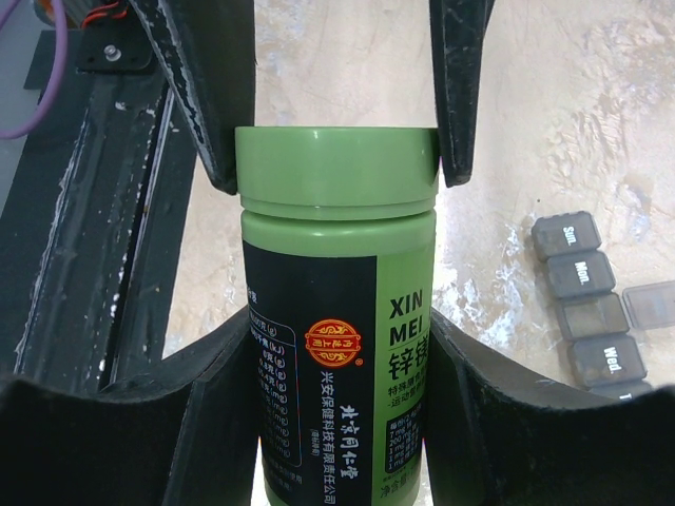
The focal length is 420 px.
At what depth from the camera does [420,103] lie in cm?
34.4

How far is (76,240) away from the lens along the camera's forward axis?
323 millimetres

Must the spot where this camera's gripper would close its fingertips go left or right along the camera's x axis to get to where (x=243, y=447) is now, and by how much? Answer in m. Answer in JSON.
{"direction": "left", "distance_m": 0.025}

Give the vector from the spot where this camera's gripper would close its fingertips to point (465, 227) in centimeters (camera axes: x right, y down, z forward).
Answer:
(9.1, -4.2, 16.0)

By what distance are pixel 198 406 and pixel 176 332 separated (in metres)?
0.250

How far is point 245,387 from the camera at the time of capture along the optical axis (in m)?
0.107

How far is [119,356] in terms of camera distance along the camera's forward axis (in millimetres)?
301

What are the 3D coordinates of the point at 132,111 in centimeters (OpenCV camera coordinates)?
(-18.6, -12.9, 35.8)

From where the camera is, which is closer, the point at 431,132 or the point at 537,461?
the point at 537,461

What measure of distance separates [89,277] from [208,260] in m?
0.092

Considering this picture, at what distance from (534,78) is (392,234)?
1.080ft

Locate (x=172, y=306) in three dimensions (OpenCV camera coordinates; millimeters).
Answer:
(-129, 35, 307)

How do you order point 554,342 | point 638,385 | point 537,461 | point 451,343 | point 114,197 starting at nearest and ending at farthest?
1. point 537,461
2. point 451,343
3. point 638,385
4. point 554,342
5. point 114,197

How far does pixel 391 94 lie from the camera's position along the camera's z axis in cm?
34.9

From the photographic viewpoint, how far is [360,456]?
4.02 inches

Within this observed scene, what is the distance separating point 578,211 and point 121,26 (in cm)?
42.0

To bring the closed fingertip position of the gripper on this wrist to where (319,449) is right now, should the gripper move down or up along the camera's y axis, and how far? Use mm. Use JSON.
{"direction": "down", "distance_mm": 29}

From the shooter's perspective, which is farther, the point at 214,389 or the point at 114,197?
the point at 114,197

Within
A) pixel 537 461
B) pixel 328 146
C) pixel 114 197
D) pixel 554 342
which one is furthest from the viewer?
pixel 114 197

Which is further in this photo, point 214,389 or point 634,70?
point 634,70

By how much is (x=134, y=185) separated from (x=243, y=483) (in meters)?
0.298

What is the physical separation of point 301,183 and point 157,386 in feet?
0.150

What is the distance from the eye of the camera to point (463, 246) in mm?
305

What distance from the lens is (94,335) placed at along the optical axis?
302 millimetres

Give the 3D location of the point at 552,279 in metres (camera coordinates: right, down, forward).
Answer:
(0.136, 0.014, 0.273)

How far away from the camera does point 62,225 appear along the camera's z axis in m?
0.327

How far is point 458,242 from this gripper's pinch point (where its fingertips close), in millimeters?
181
